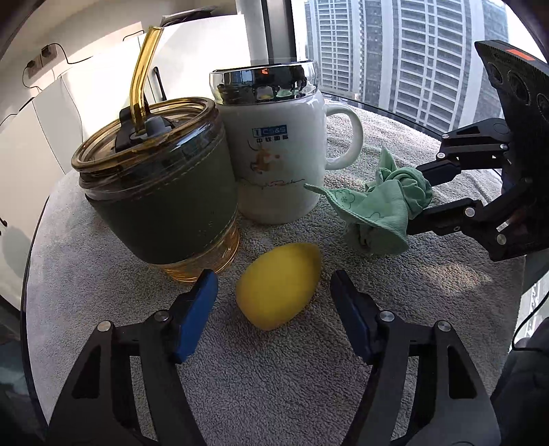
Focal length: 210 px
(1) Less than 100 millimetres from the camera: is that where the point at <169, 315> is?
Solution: Yes.
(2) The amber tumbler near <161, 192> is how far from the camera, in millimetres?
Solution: Approximately 79 millimetres.
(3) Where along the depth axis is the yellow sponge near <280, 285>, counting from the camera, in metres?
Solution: Approximately 0.10 metres.
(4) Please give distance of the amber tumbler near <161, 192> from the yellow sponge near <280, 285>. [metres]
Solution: Approximately 0.07 metres.
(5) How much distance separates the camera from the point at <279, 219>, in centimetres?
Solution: Approximately 17 centimetres.
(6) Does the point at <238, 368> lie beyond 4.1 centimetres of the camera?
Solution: Yes.
